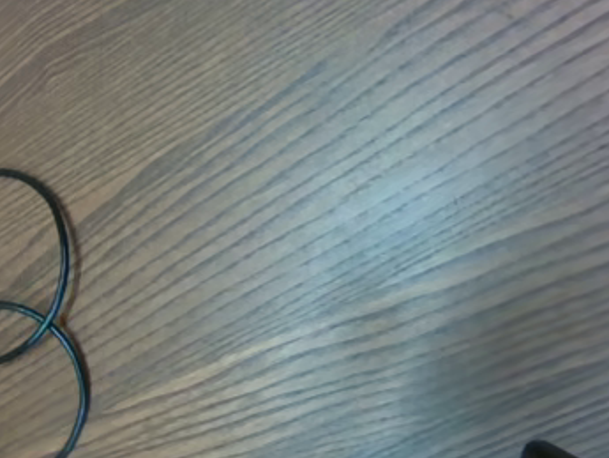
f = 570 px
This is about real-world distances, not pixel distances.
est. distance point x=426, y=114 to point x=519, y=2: 2.6 inches
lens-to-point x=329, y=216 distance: 11.9 inches
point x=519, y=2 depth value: 11.4 inches
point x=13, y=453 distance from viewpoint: 13.4 inches
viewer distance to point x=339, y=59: 12.1 inches
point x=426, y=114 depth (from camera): 11.7 inches
